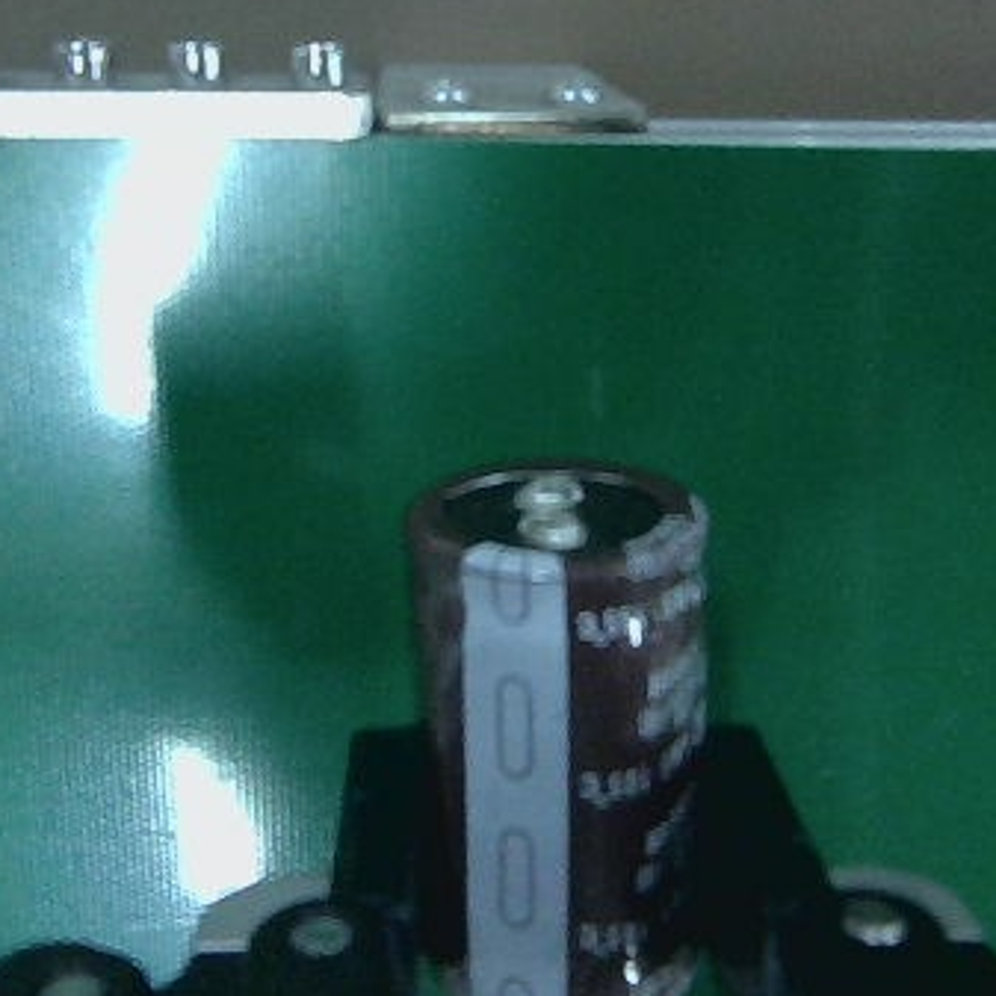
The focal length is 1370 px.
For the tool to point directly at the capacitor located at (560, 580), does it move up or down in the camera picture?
Go up to aim at the capacitor located at (560, 580).
